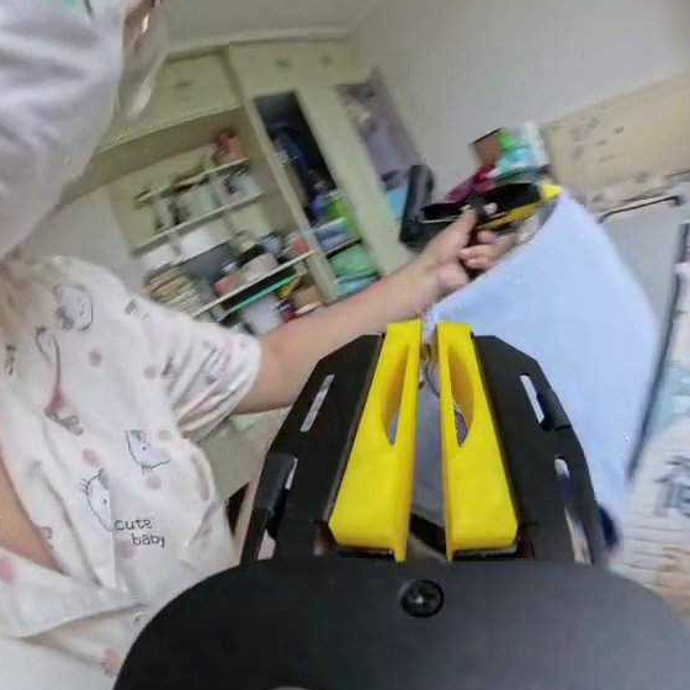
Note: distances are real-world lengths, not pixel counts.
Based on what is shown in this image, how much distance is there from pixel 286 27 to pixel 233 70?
2.552 ft

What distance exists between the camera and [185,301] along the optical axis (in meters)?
2.56

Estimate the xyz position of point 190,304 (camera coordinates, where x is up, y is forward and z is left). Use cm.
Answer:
(28.9, 256.2, 118.4)

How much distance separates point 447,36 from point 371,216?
1.83 metres

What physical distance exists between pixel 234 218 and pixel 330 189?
3.136 feet

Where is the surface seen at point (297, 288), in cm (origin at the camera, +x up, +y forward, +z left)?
(50.8, 320.9, 44.4)

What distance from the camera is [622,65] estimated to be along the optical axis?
53.13 inches

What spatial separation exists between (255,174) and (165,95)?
3.673ft

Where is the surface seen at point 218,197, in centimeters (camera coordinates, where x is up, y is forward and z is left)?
(132.6, 302.3, 121.7)

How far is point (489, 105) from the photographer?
2.33m

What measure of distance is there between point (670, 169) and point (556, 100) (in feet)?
3.34

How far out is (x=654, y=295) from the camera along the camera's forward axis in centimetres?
54.3

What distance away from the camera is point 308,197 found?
9.754 ft

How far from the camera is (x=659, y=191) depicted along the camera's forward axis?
51.06 inches

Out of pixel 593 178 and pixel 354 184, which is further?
pixel 354 184

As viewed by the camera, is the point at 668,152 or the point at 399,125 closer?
the point at 668,152

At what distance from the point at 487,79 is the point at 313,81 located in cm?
165.8

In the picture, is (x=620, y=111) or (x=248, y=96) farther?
(x=248, y=96)

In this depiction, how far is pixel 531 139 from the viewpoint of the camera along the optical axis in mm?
2145

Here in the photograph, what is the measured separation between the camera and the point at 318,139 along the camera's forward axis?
2.92 meters

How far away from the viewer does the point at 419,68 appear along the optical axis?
8.567 feet
